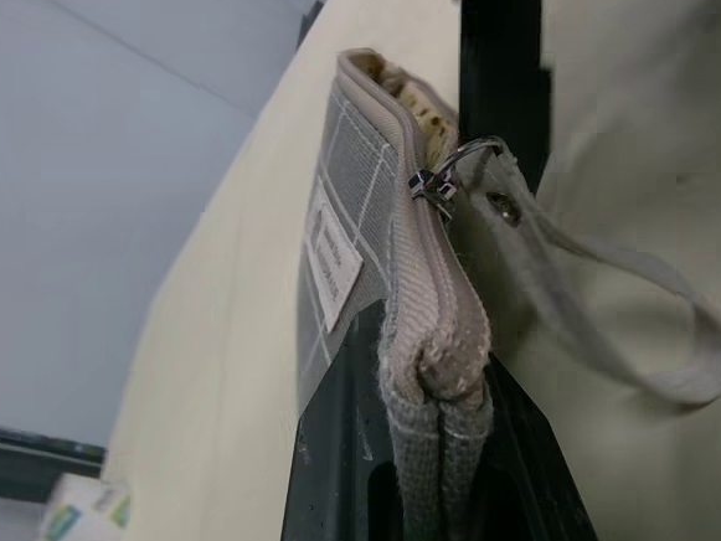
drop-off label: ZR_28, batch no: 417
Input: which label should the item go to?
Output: ZR_28
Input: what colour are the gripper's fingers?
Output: black
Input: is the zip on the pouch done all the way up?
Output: no, it's partly open
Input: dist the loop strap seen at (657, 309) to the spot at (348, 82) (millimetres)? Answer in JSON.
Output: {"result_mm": 106}
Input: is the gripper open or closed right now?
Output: it's closed on the fabric pouch.
